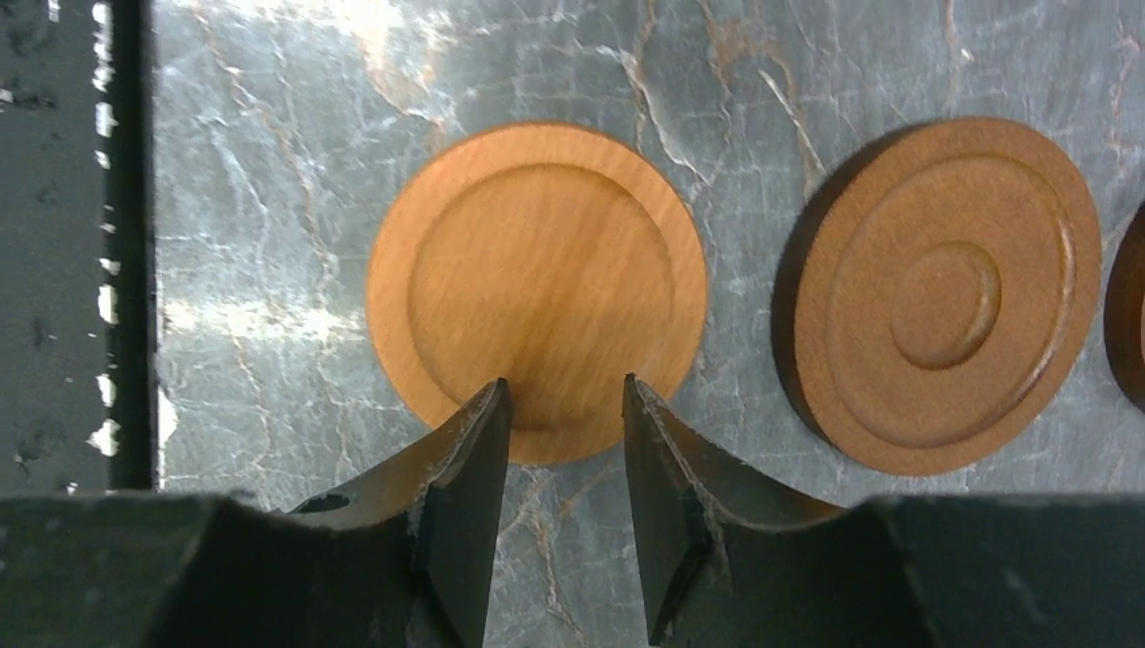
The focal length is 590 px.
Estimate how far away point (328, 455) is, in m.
0.154
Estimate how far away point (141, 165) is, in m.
0.132
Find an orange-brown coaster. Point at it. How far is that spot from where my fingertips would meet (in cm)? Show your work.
Where the fingertips would meet: at (563, 391), depth ≈ 15.0 cm
Orange-brown coaster: at (538, 277), depth ≈ 14.7 cm
Ahead = object depth - fingertip depth = 14.7 - 15.0 = -0.3 cm
Right of the fingertips ≈ -0.6 cm
Down from the fingertips ≈ -2.9 cm
Distance = sqrt(ahead^2 + right^2 + down^2) = sqrt((-0.3)^2 + (-0.6)^2 + (-2.9)^2) = 3.0 cm
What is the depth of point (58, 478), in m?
0.140
